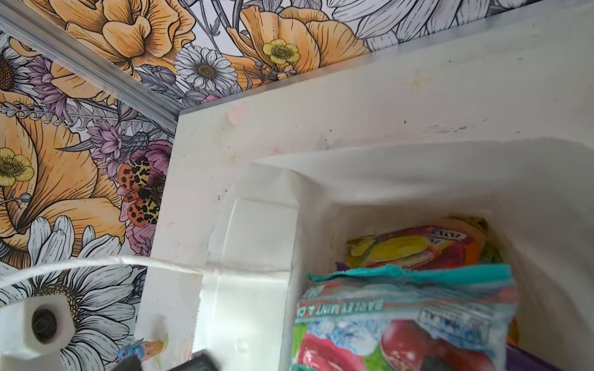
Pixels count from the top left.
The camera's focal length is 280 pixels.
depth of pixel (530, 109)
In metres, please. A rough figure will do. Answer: The camera is 0.34 m from pixel (530, 109).
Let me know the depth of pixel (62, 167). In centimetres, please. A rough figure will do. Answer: 51 cm or so.
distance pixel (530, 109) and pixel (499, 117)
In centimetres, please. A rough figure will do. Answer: ~3 cm
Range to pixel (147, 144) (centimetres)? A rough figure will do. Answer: Estimated at 67 cm.
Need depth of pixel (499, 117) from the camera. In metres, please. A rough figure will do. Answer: Maybe 0.35 m.
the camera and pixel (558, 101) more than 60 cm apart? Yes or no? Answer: No.
